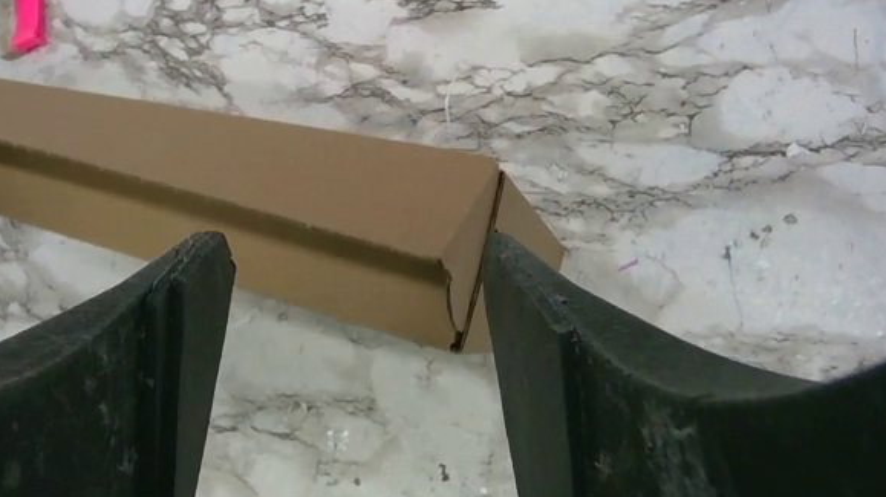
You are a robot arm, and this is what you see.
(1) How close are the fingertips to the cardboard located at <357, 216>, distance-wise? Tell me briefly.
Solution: Something like 0.053 meters.
